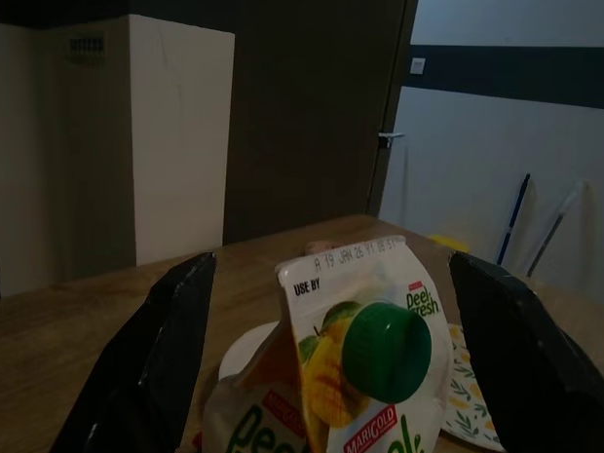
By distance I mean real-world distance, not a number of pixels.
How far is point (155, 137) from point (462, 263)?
19.50 inches

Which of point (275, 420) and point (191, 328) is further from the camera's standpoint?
point (275, 420)

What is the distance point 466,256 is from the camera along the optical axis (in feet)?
0.326

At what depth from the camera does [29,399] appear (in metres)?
0.315

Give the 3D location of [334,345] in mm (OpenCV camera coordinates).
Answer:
(9, 34, 112)

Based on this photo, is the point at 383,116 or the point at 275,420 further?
the point at 383,116

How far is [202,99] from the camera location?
54.9 centimetres

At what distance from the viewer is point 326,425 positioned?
109 mm

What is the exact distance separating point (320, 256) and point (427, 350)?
1.67 inches

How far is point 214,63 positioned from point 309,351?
52.2 cm

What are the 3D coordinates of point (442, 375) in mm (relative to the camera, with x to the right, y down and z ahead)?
(50, 53, 140)

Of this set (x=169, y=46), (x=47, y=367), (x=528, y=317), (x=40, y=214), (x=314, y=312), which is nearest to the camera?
(x=528, y=317)

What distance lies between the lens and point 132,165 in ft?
1.671

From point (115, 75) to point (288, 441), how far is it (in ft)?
1.686

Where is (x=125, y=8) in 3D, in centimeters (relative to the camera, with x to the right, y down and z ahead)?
(-20.6, -25.5, 46.2)

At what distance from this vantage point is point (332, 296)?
0.376 ft

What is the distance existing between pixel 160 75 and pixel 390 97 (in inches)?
25.06

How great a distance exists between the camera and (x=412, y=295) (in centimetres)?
13.4

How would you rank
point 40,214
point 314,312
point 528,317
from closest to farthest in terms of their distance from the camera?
point 528,317, point 314,312, point 40,214

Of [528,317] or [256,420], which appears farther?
[256,420]

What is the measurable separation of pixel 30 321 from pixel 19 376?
8.5cm

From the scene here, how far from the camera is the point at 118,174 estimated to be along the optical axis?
1.780 ft

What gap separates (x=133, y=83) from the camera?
480mm
